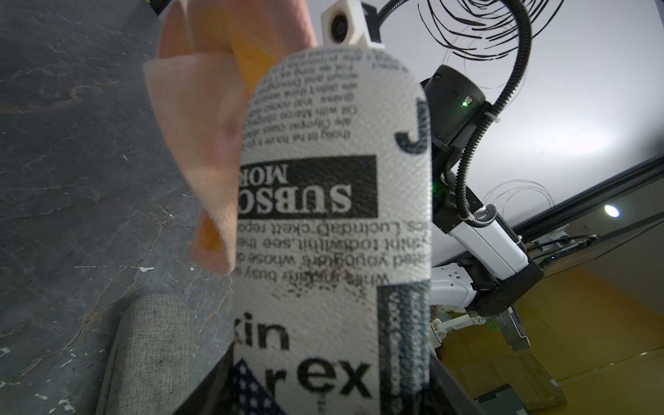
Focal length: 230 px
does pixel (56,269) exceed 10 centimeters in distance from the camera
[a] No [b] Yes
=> b
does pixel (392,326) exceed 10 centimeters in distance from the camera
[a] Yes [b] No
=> b
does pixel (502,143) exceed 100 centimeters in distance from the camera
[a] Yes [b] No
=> b
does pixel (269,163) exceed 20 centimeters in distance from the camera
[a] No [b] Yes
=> a
